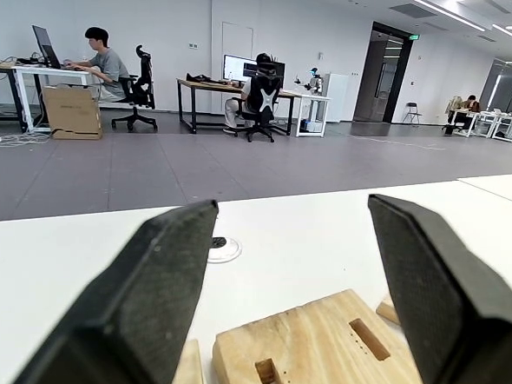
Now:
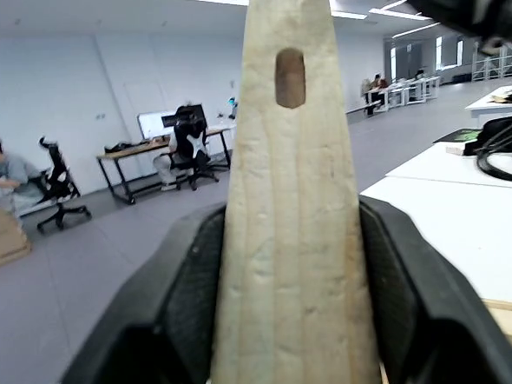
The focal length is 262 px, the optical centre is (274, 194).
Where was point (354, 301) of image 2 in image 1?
out of view
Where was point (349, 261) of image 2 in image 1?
out of view
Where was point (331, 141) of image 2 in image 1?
moved
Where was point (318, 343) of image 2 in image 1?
out of view
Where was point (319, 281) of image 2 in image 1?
out of view
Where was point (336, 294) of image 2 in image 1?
out of view
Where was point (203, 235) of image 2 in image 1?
on the gripper
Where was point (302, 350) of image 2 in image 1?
out of view
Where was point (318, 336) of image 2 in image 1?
out of view
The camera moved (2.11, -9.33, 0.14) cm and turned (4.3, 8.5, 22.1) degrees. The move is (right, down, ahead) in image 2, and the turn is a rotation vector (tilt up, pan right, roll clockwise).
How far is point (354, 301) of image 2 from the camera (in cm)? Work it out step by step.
In image 1: out of view, so can't triangulate
Depth by eye: about 6.8 cm
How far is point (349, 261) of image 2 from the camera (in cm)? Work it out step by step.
In image 1: out of view, so can't triangulate
Depth by eye: about 7.2 cm
